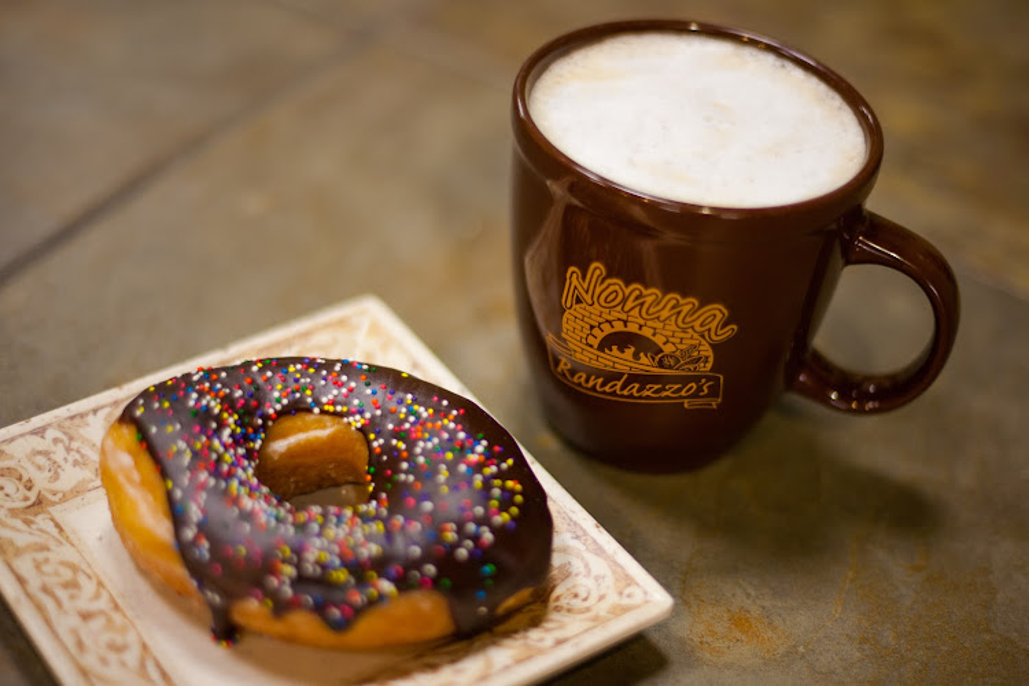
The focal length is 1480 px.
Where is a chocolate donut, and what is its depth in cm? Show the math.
Location: (328, 552)
Opposite edges: (102, 457), (550, 539)
Size in pixels = √((550 − 102)² + (539 − 457)²) = 455 px
True size ≈ 10.2 cm
Depth = focal length × true size / size in pixels = 1480 × 10.2 / 455 = 33.2 cm
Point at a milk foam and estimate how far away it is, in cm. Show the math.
Location: (699, 121)
Opposite edges: (531, 91), (863, 148)
Size in pixels = √((863 − 531)² + (148 − 91)²) = 337 px
True size ≈ 8.4 cm
Depth = focal length × true size / size in pixels = 1480 × 8.4 / 337 = 36.9 cm
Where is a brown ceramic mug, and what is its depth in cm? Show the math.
Location: (693, 288)
Opposite edges: (516, 264), (956, 325)
Size in pixels = √((956 − 516)² + (325 − 264)²) = 444 px
True size ≈ 10.7 cm
Depth = focal length × true size / size in pixels = 1480 × 10.7 / 444 = 35.7 cm
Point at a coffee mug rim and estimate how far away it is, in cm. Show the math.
Location: (714, 30)
Opposite edges: (516, 77), (881, 151)
Size in pixels = √((881 − 516)² + (151 − 77)²) = 372 px
True size ≈ 9.4 cm
Depth = focal length × true size / size in pixels = 1480 × 9.4 / 372 = 37.4 cm
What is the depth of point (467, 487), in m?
0.332
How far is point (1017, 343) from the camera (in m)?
0.455
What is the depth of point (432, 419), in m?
0.347
